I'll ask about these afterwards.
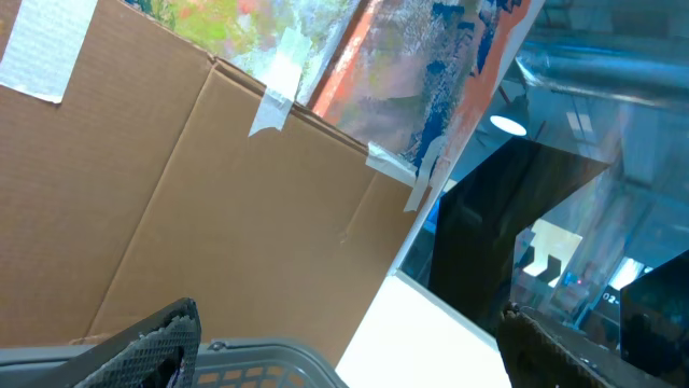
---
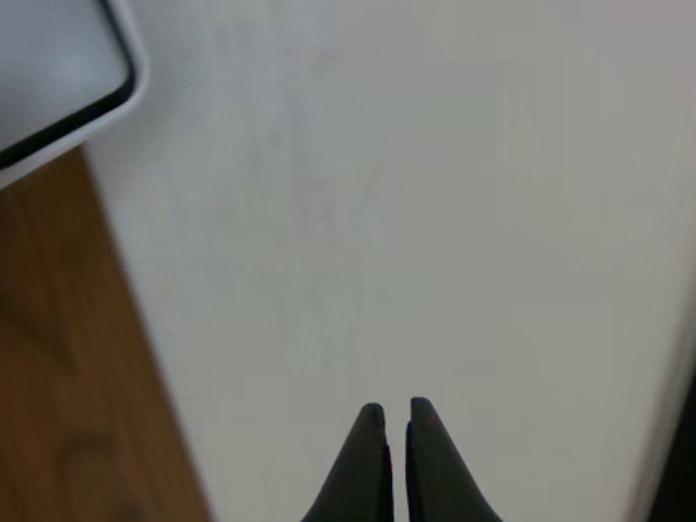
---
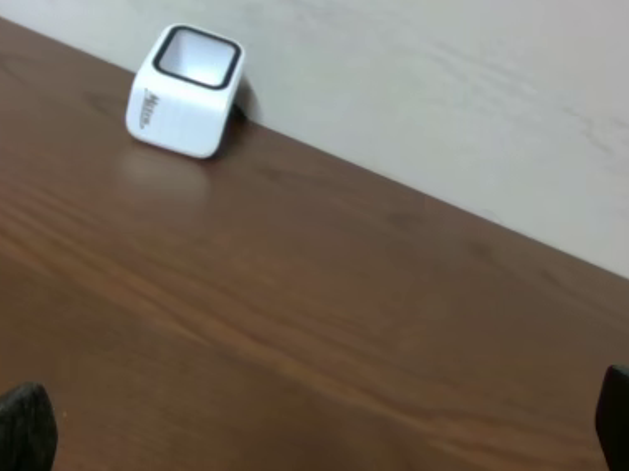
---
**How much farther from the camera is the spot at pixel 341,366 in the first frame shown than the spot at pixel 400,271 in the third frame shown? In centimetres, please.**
45.7

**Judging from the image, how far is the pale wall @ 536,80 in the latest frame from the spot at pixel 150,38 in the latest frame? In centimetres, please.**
42.0

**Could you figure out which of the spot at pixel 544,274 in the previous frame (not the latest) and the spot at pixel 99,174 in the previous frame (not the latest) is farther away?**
spot at pixel 99,174 in the previous frame (not the latest)

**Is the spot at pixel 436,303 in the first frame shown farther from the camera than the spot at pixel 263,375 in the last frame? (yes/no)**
Yes.

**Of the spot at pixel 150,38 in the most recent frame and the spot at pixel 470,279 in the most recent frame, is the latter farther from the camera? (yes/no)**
No.

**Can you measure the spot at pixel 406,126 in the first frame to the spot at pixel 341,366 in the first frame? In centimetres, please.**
63.7

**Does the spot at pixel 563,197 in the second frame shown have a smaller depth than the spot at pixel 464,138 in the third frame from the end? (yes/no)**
Yes.

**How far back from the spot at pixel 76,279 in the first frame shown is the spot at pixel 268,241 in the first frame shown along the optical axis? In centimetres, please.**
17.3

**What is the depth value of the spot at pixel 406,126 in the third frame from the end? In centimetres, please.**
72.3

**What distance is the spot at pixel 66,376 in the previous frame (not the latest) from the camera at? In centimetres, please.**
35.0

